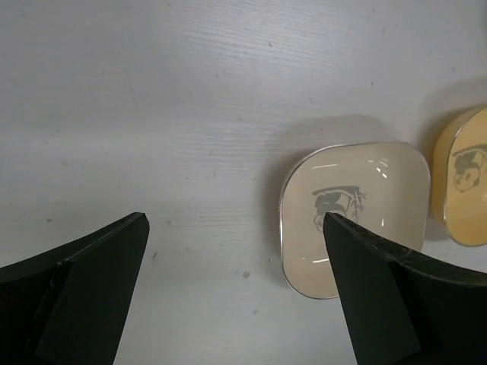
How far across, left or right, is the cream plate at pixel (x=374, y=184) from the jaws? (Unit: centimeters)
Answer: Looks like 13.5 cm to the right.
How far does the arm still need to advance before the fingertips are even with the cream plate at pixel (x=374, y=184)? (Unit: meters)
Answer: 0.105 m in the pointing direction.
